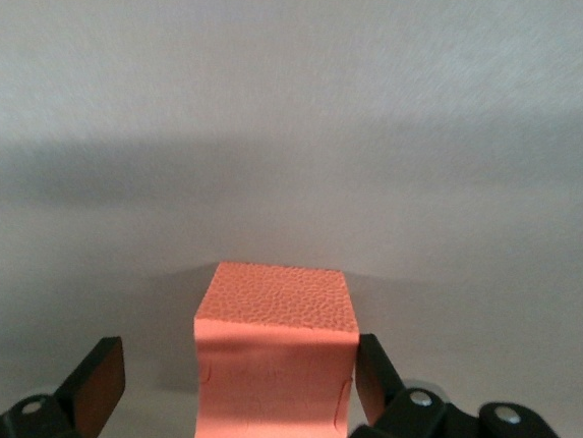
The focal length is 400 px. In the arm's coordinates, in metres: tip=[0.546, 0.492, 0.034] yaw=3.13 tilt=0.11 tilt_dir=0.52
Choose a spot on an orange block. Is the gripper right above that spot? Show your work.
Orange block: pixel (277, 360)
Going straight down, the gripper lands at: (240, 341)
Error right in the image ≈ 0.017 m
Error up in the image ≈ 0.003 m
Image right, in the arm's axes = (cos(yaw), sin(yaw)) = (cos(3.13), sin(3.13)) = (-1.000, 0.012)
Image up, in the arm's axes = (-sin(yaw), cos(yaw)) = (-0.012, -1.000)
Move = error right × image right + error up × image up = 0.017 × (-1.000, 0.012) + 0.003 × (-0.012, -1.000) = (-0.017, -0.003) m
Target = tip + move = (0.546, 0.492) + (-0.017, -0.003) = (0.529, 0.489) m
Distance to move = √((-0.017)² + (-0.003)²) = 0.017 m
Lined up (within 0.02 m)? 0.017 < 0.02, so yes
